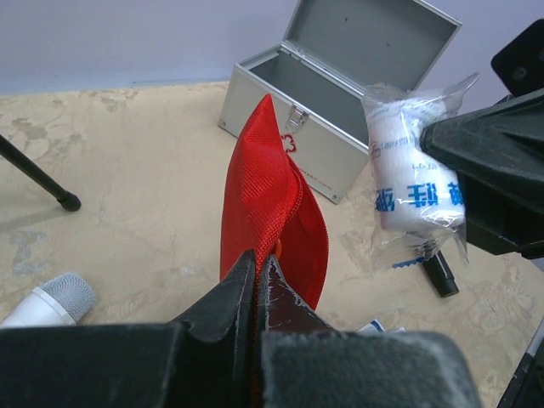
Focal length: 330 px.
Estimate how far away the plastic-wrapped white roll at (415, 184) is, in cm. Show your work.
Actual span ≈ 5.4 cm
Opposite edges: (400, 100), (424, 231)
Span in the image = √((424 − 400)² + (231 − 100)²) = 133 px
Distance from the camera = focal length × actual span / span in the image = 330 × 5.4 / 133 = 13.4 cm
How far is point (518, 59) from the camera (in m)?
0.220
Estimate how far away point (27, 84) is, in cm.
48.8
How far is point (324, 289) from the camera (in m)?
0.441
